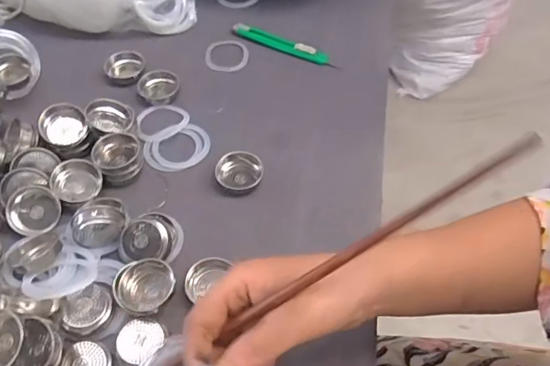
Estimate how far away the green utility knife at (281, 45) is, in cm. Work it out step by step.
Edge pixels: (232, 28), (330, 61)
True size across the line of sight ≈ 12.2 cm
Size in pixels = √((330 − 232)² + (61 − 28)²) = 103 px
Focal length ≈ 480 px
Distance = focal length × true size / size in pixels = 480 × 12.2 / 103 = 56.9 cm
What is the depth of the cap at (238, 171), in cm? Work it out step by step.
Edge pixels: (213, 172), (263, 172)
True size across the line of sight ≈ 4.8 cm
Size in pixels = 263 − 213 = 50 px
Distance = focal length × true size / size in pixels = 480 × 4.8 / 50 = 46.1 cm
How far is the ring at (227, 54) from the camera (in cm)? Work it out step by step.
Edge pixels: (204, 55), (249, 55)
True size across the line of sight ≈ 5.3 cm
Size in pixels = 249 − 204 = 45 px
Distance = focal length × true size / size in pixels = 480 × 5.3 / 45 = 56.5 cm
